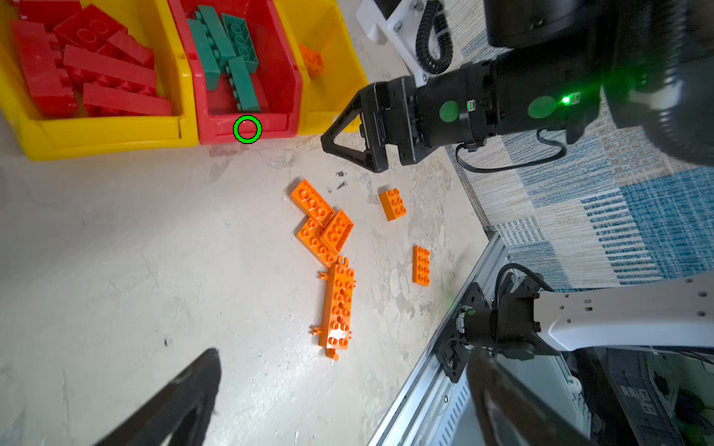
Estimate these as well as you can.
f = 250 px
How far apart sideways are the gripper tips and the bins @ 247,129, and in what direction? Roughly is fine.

0.11 m to the left

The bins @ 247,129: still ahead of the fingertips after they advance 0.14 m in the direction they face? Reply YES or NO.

YES

